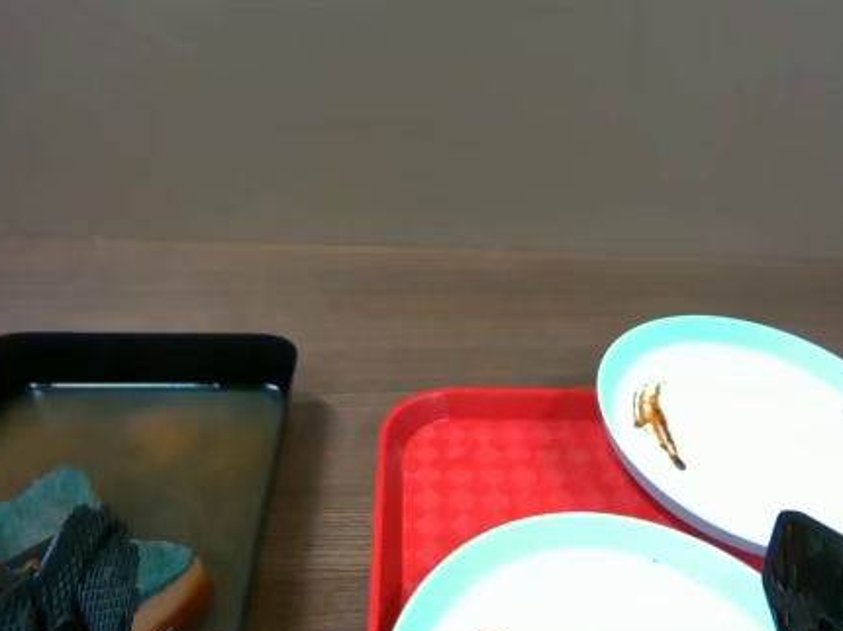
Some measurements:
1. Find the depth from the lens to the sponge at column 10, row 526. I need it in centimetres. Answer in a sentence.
From the lens, the sponge at column 10, row 526 is about 25.9 cm away.
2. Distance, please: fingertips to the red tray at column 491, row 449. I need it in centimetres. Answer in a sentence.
The red tray sits 27.2 cm from the gripper's fingertips.
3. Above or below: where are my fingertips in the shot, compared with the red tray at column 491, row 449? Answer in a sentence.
In the shot, the fingertips are below the red tray at column 491, row 449.
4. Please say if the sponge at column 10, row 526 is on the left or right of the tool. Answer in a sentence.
To center on the sponge at column 10, row 526, the arm must translate left.
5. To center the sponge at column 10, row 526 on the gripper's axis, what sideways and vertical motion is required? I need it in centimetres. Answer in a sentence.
To center the sponge at column 10, row 526 on the tool axis, the gripper moves 17.9 cm to the left and 11.7 cm down.
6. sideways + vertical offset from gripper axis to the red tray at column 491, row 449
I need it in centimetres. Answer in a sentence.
The sideways and vertical offset from the gripper's axis to the red tray at column 491, row 449 is 2.5 cm to the right and 15.3 cm down.
